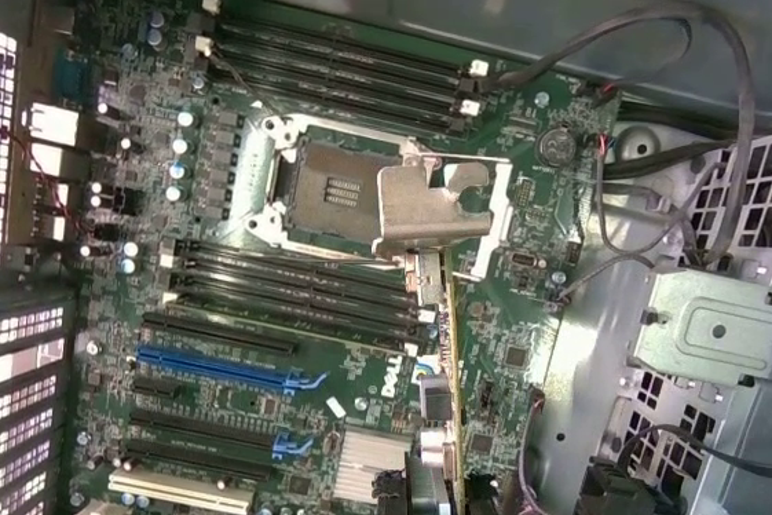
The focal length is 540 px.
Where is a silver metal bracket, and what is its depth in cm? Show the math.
Pixel: (712, 328)
Endpoints: (718, 383), (743, 281)
Size in pixels = √((743 - 718)² + (383 - 281)²) = 105 px
Real size ≈ 4.8 cm
Distance = focal length × real size / size in pixels = 540 × 4.8 / 105 = 24.7 cm
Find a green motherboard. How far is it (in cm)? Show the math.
Pixel: (256, 354)
Endpoints: (90, 236), (553, 345)
Size in pixels = √((553 - 90)² + (345 - 236)²) = 476 px
Real size ≈ 27.8 cm
Distance = focal length × real size / size in pixels = 540 × 27.8 / 476 = 31.5 cm
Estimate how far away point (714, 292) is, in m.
0.243
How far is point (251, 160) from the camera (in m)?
0.304
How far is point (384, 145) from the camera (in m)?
0.304
